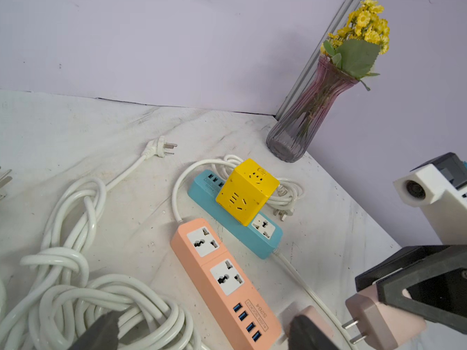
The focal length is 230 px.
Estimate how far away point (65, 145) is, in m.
0.350
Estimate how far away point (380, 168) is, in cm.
60.2
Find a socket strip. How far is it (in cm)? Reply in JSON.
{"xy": [248, 322], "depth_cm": 24.9}
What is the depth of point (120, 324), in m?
0.213
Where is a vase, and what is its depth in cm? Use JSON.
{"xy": [292, 134], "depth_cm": 57.8}
